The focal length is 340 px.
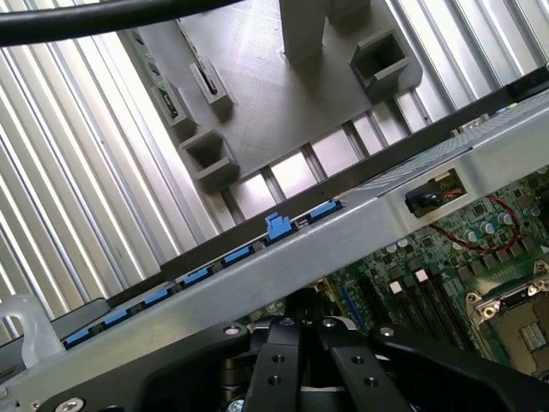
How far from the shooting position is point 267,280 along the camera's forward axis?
119 mm

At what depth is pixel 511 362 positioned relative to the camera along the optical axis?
0.841ft

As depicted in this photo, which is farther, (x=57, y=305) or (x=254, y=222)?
(x=57, y=305)

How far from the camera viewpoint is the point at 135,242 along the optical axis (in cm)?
30.3

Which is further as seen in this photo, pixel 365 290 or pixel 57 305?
pixel 57 305

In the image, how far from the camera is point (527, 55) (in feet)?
0.893

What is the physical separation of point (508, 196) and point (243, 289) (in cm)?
23.6

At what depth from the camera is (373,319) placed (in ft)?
0.867

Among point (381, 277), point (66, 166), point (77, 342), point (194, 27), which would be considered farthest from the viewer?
point (66, 166)

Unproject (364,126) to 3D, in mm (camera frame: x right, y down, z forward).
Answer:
(76, -70, 283)

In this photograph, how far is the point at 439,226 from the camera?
0.851 ft

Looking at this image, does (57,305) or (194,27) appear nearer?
(194,27)

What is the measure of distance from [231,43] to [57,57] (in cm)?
16.2

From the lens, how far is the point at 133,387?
78 millimetres

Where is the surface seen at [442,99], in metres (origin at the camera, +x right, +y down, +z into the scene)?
(0.140, -0.092, 0.278)

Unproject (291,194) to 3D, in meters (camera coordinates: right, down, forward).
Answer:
(0.015, -0.013, 0.287)

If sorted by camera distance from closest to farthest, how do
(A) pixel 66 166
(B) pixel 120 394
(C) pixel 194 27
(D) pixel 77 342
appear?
(B) pixel 120 394, (D) pixel 77 342, (C) pixel 194 27, (A) pixel 66 166

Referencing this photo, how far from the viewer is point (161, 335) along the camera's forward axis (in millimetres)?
123

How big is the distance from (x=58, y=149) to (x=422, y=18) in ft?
1.111

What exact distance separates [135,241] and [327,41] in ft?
0.785

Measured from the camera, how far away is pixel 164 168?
0.299 metres

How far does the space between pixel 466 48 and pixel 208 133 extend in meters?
0.223

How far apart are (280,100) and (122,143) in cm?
14.6
